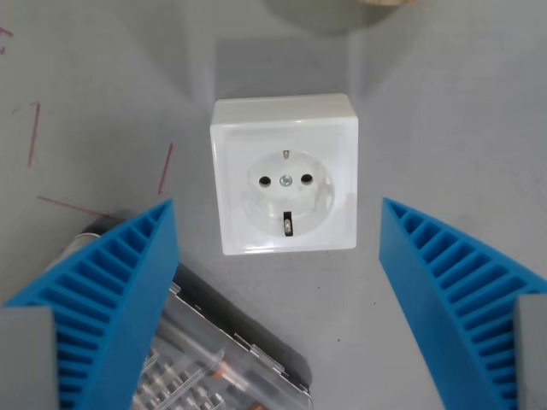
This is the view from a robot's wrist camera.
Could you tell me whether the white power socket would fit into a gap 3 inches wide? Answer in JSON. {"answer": true}
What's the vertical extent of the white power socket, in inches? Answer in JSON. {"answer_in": 1.9}
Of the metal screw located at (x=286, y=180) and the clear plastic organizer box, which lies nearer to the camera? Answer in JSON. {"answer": "metal screw"}
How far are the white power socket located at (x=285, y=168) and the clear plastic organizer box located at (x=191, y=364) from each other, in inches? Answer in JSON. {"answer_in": 5.3}
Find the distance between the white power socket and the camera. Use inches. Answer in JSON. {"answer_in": 9.0}
